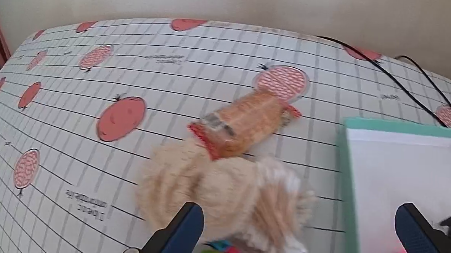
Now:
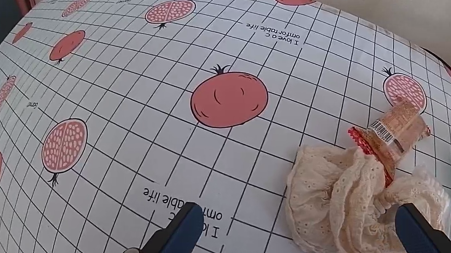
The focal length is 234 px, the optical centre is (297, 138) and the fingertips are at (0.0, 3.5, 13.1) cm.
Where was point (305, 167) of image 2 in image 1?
[152, 160]
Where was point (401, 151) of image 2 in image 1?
[232, 135]
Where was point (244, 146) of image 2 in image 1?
[124, 152]
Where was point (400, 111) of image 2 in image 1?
[246, 99]
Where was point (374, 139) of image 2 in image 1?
[206, 129]
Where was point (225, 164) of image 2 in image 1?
[111, 167]
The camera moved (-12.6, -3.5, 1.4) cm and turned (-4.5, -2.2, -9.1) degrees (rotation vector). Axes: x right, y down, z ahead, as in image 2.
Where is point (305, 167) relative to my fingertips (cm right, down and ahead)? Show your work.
Match in image 1: (152, 160)
Lens distortion: too large to triangulate
Estimated depth ≈ 16.9 cm
Right of the camera = (x − centre x) × depth ÷ focal length = (305 − 297) × 16.9 ÷ 234 = 0.6 cm
Down from the camera = (y − centre y) × depth ÷ focal length = (167 − 138) × 16.9 ÷ 234 = 2.1 cm
From the fingertips = (right, down, depth) − fingertips = (0.6, 2.1, 16.9) − (0.0, 3.5, 13.1) = (0.6, -1.4, 3.8) cm
Would the fingertips close on that exact spot? no
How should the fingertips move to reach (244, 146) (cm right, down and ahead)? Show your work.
Match in image 1: (124, 152)
Lens distortion: too large to triangulate
Estimated depth ≈ 18.3 cm
Right of the camera = (x − centre x) × depth ÷ focal length = (244 − 297) × 18.3 ÷ 234 = -4.1 cm
Down from the camera = (y − centre y) × depth ÷ focal length = (146 − 138) × 18.3 ÷ 234 = 0.6 cm
From the fingertips = (right, down, depth) − fingertips = (-4.1, 0.6, 18.3) − (0.0, 3.5, 13.1) = (-4.1, -2.9, 5.2) cm
Would the fingertips close on that exact spot? no
